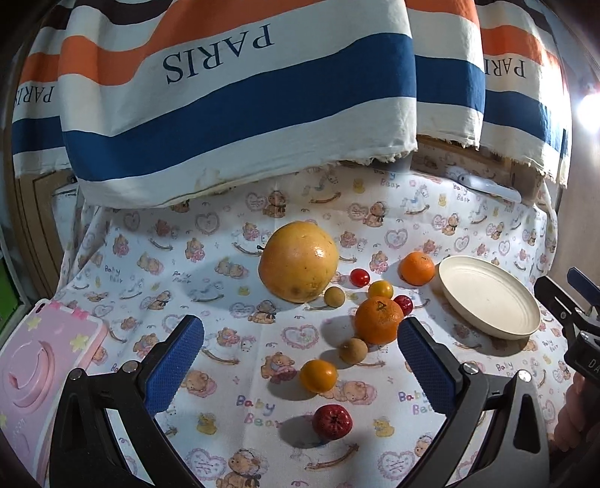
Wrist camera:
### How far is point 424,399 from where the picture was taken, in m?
0.144

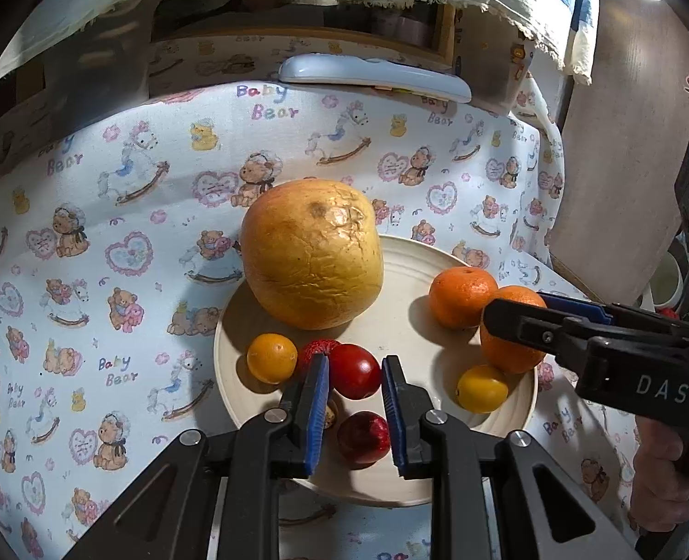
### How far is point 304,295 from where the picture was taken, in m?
0.130

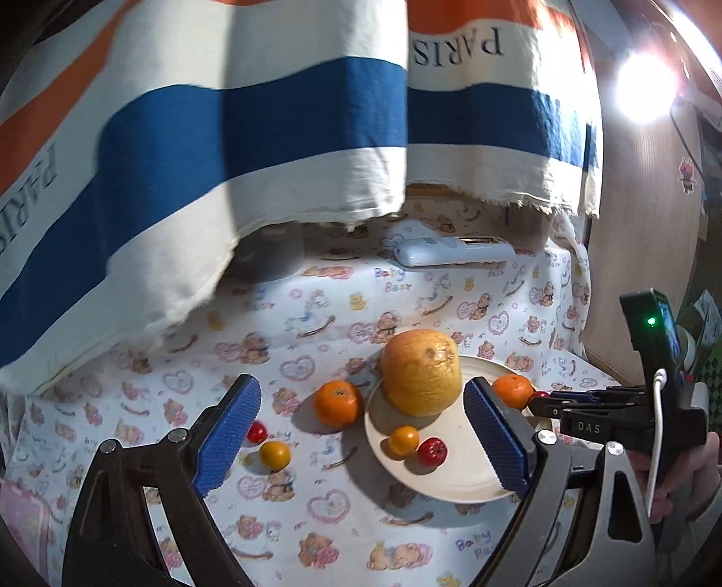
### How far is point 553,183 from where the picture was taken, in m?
0.200

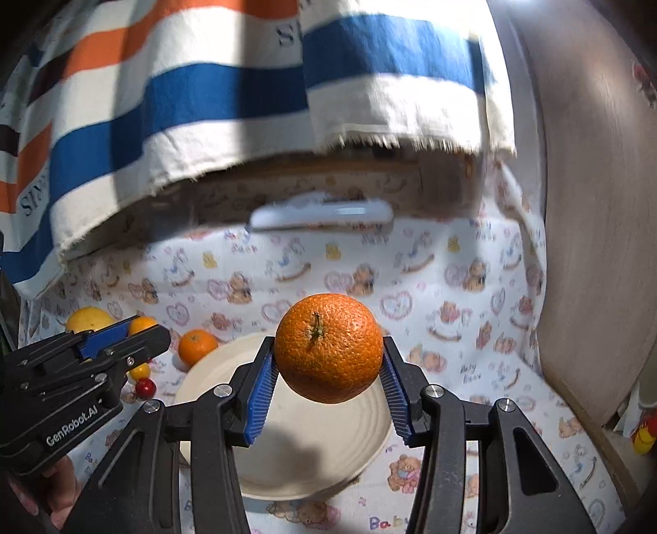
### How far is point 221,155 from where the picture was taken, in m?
0.196

